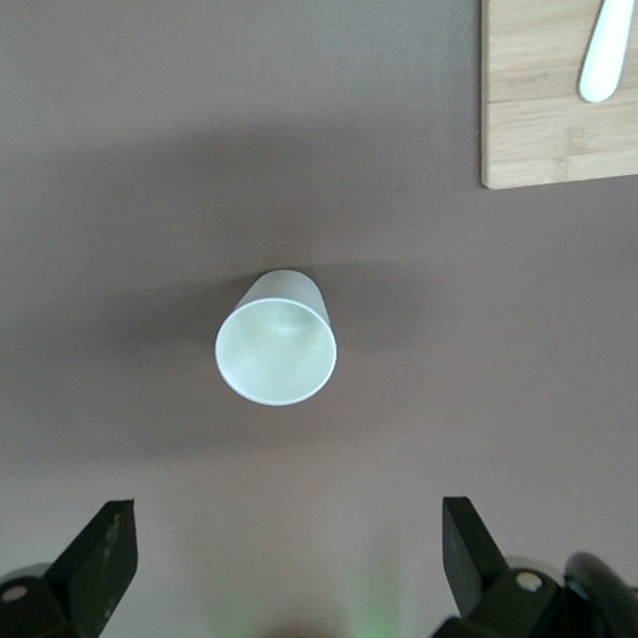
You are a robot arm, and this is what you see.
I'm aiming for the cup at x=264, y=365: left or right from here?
left

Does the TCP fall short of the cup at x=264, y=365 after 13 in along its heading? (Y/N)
N

